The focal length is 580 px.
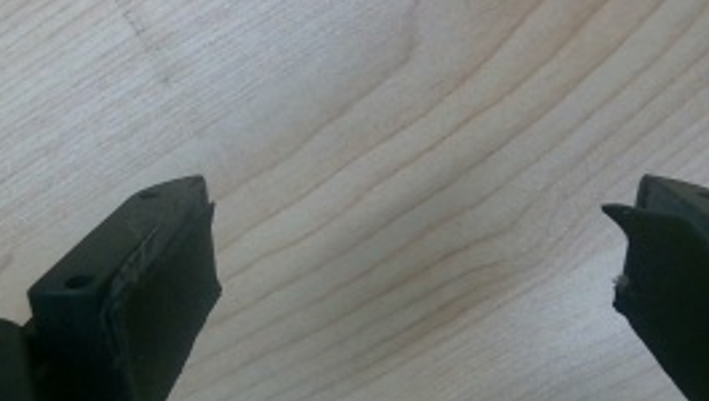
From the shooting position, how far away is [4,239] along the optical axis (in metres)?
0.169

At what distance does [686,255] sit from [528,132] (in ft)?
0.256

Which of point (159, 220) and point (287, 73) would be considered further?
point (287, 73)

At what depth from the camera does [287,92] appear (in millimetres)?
165

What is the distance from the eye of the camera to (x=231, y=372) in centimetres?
16.2

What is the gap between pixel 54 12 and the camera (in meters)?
0.171

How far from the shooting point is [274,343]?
16.2 centimetres

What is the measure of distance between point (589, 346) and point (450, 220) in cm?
5.1

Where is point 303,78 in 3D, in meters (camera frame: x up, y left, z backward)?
(0.034, 0.014, -0.165)

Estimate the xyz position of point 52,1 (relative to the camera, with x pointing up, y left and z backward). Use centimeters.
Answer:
(5.7, 8.6, -17.1)

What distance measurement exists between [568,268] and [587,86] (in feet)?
0.165

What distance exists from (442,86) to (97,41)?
9.8 centimetres

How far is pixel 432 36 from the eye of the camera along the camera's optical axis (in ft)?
0.533

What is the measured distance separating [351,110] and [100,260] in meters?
0.097

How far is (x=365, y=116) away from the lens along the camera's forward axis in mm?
163

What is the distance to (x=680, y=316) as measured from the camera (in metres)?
0.088

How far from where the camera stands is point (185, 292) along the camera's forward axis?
9.5cm

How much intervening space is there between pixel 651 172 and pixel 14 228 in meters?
0.179

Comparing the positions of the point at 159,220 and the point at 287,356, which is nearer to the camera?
the point at 159,220

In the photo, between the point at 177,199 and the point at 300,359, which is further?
the point at 300,359

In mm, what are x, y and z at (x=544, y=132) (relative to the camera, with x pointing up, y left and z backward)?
(19, -52, -159)
